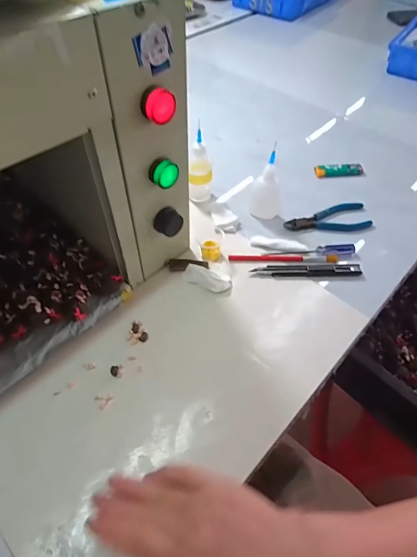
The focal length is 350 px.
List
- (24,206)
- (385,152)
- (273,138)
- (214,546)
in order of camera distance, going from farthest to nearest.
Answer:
(273,138) → (385,152) → (24,206) → (214,546)

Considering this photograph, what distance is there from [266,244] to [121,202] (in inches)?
8.80

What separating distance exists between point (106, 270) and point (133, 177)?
132mm

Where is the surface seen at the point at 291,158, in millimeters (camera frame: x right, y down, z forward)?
(147, -212, 622)

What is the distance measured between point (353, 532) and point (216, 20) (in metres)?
1.189

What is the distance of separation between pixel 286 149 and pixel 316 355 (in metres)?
0.397

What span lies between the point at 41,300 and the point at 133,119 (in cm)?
21.3

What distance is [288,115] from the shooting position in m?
0.697

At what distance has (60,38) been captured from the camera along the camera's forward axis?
22.3 centimetres

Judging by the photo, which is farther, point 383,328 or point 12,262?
point 383,328

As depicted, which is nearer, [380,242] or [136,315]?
[136,315]

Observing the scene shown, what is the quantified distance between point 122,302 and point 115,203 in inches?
5.25

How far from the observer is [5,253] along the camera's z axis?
1.410 ft

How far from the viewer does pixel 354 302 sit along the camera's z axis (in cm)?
43.5

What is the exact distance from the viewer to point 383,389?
0.567 metres

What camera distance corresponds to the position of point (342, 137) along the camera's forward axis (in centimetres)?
61.9

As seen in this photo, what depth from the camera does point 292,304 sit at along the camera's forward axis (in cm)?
43.0

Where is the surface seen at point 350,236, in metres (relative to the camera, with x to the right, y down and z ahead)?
(0.203, -0.060, 0.500)

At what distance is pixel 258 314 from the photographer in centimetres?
42.5

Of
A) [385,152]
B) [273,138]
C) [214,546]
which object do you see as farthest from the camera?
[273,138]

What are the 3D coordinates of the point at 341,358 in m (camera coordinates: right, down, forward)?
(0.150, 0.091, 0.398)

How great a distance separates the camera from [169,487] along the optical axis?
29.4cm

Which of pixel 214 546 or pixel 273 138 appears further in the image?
pixel 273 138
